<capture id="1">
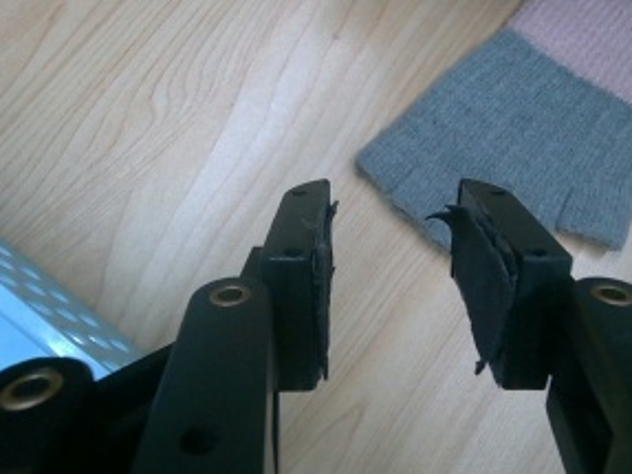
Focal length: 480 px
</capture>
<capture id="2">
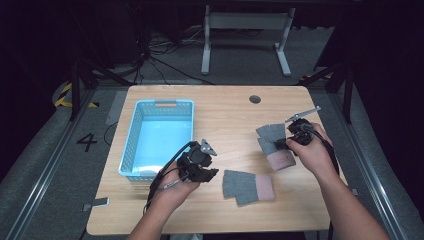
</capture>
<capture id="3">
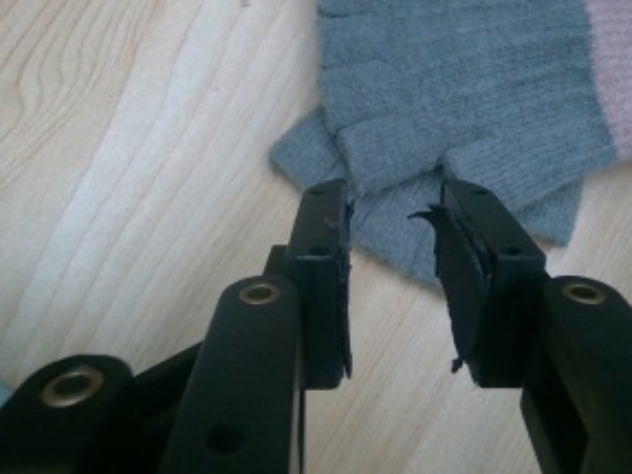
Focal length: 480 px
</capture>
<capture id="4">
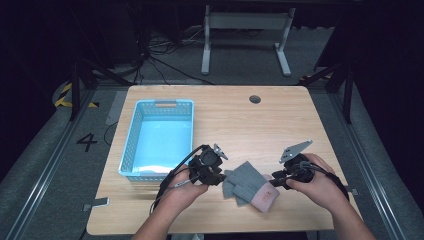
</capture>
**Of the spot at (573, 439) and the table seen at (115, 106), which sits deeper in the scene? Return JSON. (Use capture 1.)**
{"estimate": "table seen at (115, 106)"}

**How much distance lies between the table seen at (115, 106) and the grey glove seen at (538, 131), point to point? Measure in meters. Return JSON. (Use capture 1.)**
{"estimate_m": 0.20}

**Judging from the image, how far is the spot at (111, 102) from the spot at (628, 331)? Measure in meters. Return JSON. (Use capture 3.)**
{"estimate_m": 0.19}

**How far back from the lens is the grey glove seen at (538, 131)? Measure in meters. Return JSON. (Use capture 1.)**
{"estimate_m": 0.22}

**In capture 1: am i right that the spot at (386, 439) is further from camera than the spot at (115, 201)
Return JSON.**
{"estimate": false}

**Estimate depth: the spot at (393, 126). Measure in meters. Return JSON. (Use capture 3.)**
{"estimate_m": 0.18}

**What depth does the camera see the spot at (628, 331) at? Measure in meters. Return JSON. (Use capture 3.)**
{"estimate_m": 0.06}

